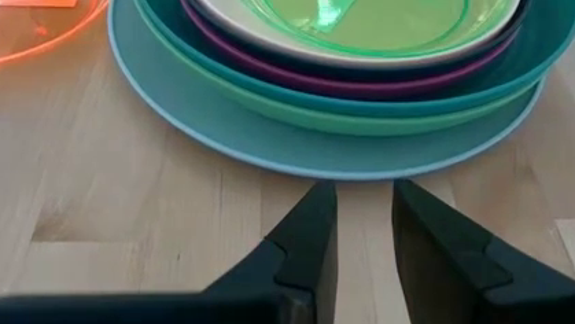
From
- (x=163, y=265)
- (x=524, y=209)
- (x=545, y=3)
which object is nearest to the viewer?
(x=163, y=265)

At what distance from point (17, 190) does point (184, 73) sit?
0.301ft

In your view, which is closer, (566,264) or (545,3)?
(566,264)

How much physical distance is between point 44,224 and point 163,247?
52 millimetres

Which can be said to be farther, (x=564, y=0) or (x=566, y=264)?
(x=564, y=0)

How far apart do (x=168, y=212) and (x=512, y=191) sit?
0.165 meters

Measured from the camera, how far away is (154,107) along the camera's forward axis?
0.217 m

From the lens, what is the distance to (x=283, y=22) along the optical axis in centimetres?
21.4

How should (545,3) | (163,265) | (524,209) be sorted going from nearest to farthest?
1. (163,265)
2. (524,209)
3. (545,3)

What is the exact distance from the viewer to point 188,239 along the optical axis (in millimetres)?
194

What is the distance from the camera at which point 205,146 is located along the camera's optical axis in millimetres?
222

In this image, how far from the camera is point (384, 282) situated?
0.186 m

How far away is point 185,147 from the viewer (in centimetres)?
22.1

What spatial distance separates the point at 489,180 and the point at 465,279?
0.172m

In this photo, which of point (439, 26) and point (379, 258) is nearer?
point (379, 258)

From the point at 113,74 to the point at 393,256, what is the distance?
0.176 meters

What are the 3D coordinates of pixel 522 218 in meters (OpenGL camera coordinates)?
(0.112, -0.027, -0.205)

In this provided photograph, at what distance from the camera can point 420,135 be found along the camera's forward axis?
0.684 feet

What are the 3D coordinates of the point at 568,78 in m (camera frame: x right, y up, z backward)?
(0.177, 0.052, -0.263)

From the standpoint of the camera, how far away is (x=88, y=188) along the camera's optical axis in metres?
0.206

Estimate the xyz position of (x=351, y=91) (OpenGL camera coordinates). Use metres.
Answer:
(0.028, 0.031, -0.188)

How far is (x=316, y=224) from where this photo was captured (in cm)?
8.1
